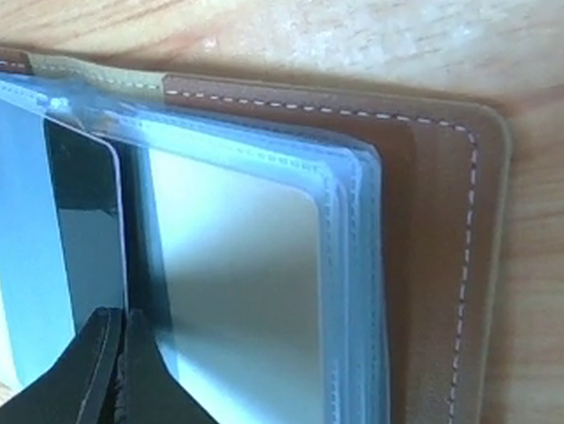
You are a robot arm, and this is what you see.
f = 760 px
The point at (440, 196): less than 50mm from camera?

No.

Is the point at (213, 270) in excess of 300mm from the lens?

No.

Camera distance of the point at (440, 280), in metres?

0.121m.

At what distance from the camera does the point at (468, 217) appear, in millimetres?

114mm, roughly.

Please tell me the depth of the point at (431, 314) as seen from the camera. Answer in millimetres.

Roughly 125mm from the viewpoint.

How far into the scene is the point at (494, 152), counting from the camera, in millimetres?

108mm.

